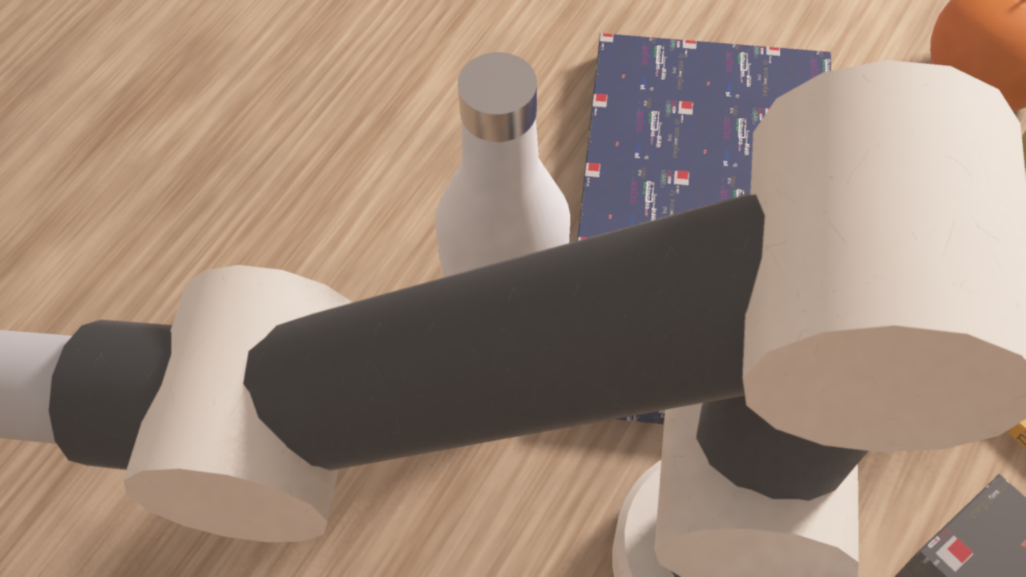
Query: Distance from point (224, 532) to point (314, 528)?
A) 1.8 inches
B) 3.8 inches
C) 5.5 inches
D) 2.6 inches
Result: A) 1.8 inches
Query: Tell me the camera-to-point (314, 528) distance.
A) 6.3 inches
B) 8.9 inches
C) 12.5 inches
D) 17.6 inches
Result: D) 17.6 inches
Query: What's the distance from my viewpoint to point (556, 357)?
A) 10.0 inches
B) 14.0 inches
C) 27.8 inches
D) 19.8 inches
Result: B) 14.0 inches
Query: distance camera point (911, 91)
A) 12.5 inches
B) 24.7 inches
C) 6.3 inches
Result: A) 12.5 inches
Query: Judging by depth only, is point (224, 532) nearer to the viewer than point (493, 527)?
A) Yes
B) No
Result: A) Yes
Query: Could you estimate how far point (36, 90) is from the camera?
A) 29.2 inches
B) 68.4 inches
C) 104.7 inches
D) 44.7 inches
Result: A) 29.2 inches
